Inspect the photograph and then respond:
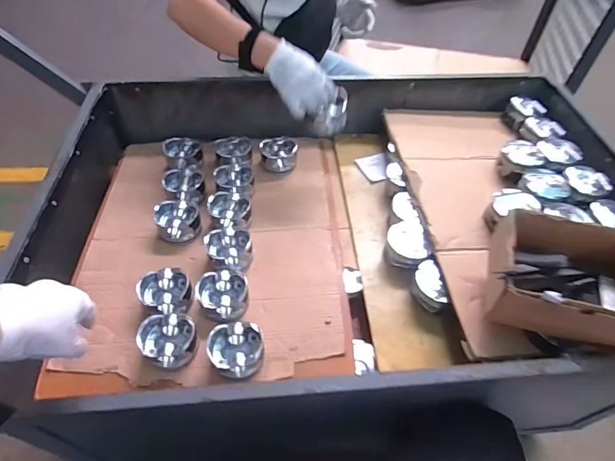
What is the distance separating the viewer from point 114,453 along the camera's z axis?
92.2cm

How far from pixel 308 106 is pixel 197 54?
4.798 feet

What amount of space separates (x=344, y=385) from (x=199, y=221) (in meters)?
0.473

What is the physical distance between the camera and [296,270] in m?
0.764

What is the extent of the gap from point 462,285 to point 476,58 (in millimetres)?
1724

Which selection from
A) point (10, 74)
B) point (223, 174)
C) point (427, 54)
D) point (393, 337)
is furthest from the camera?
point (427, 54)

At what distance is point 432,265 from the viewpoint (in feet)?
2.292

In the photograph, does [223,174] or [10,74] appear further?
[10,74]

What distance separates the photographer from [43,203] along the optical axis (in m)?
0.655

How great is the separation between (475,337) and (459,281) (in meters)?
0.097

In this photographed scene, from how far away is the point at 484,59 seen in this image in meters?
1.945

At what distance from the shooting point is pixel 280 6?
91.1 cm

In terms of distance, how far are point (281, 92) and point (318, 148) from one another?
0.253 metres

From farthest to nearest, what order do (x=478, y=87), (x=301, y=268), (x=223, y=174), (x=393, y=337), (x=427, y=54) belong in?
(x=427, y=54) > (x=478, y=87) > (x=223, y=174) > (x=301, y=268) > (x=393, y=337)

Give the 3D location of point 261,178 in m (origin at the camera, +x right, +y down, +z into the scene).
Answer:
(-0.108, -0.122, 0.918)

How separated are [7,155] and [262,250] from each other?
1.568 metres

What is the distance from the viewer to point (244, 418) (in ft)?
3.403

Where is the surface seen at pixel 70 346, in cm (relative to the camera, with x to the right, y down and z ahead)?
(-22.9, 11.2, 38.1)

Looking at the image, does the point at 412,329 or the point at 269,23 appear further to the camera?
the point at 269,23

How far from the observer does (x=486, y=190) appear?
32.05 inches

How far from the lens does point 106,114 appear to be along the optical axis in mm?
883

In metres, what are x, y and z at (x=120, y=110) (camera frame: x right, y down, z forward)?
(-0.439, -0.281, 0.921)
